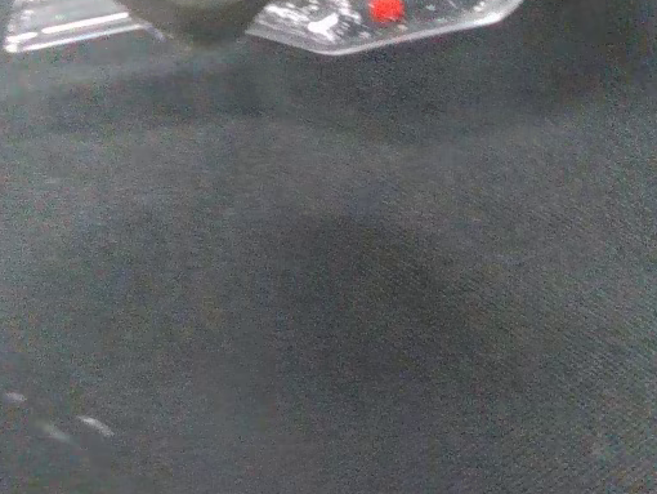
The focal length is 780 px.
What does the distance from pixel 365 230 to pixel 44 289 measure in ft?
0.191

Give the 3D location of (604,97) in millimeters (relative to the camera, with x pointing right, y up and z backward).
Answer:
(54, 29, -152)

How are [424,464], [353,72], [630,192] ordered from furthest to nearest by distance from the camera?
[353,72] > [630,192] > [424,464]

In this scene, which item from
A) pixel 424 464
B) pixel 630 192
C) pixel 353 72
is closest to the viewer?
pixel 424 464

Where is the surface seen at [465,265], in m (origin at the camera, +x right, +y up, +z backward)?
(0.024, -0.003, -0.137)

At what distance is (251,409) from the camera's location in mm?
128

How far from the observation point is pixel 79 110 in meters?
0.166

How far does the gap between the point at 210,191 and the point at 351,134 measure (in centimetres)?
2.9

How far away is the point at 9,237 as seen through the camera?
151mm

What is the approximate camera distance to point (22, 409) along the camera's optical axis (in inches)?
5.20

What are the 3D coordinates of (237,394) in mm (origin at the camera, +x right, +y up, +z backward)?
(-15, -24, -129)

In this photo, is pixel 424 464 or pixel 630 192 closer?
pixel 424 464

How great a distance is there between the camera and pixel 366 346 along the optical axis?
131 millimetres

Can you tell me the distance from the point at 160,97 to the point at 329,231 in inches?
1.96

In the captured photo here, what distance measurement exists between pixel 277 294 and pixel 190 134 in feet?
0.137

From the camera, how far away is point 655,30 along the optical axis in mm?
160

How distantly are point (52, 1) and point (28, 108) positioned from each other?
0.031 meters

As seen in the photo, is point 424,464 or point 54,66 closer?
point 424,464

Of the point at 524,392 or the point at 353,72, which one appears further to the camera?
the point at 353,72

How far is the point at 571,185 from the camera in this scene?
5.63 inches

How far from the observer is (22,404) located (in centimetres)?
13.3

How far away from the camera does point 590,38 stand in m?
0.161
